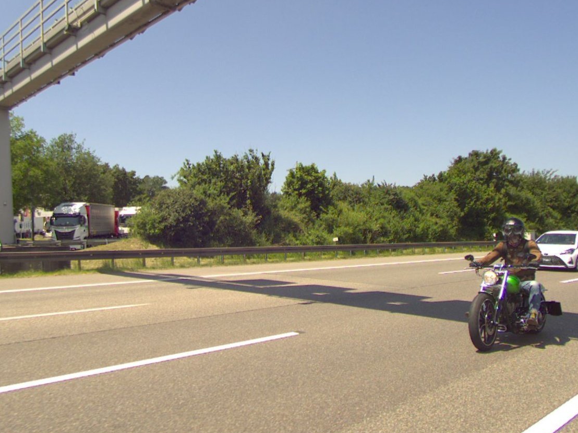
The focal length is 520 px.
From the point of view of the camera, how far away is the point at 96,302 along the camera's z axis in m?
9.82

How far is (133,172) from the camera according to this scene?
74959 mm

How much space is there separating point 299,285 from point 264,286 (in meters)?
0.92

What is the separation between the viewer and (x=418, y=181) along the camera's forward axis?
5332 centimetres

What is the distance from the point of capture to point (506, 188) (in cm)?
5687

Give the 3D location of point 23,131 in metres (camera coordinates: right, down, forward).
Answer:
(-21.66, -6.81, 39.88)

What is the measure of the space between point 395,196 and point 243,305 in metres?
36.4

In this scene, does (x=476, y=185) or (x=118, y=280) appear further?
(x=476, y=185)

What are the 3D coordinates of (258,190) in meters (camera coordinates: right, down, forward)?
(-2.08, -1.64, 34.48)

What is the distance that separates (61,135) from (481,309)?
52519 mm

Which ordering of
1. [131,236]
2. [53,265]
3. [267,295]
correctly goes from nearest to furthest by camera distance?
[267,295] → [53,265] → [131,236]

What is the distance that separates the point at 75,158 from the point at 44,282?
130 ft

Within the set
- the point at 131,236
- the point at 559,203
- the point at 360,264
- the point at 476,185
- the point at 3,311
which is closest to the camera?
the point at 3,311

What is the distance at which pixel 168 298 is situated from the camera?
10662mm

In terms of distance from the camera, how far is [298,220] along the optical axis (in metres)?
35.3

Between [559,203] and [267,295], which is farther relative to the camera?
[559,203]

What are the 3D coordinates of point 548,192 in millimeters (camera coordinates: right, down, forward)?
(30986, -2772, 68408)

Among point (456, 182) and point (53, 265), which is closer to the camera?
point (53, 265)

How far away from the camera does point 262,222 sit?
3303 cm

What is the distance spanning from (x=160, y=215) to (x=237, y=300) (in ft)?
58.1

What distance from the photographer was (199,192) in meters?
28.8

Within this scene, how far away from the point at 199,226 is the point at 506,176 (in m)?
45.9

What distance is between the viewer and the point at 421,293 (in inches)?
495
